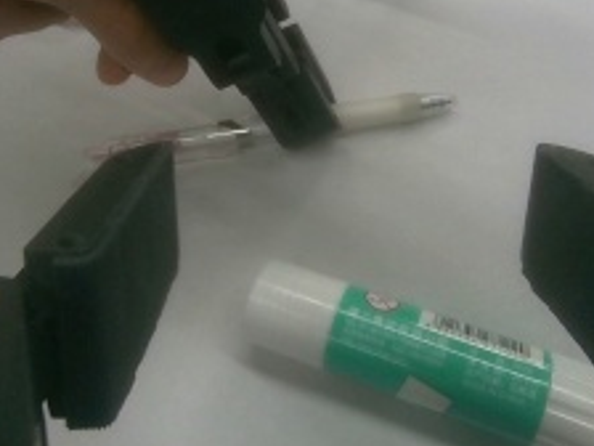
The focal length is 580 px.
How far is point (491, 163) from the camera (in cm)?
22.0
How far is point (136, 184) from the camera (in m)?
0.081
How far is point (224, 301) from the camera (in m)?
0.191
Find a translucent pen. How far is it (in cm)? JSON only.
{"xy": [224, 139], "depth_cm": 23.1}
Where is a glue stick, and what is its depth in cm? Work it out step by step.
Position in the image: (529, 394)
Edges: (414, 403), (444, 318)
Apparent size = √((444 - 414)² + (403 - 318)²) = 90 px
True size ≈ 2.3 cm
Distance = focal length · true size / apparent size = 580 · 2.3 / 90 = 14.8 cm
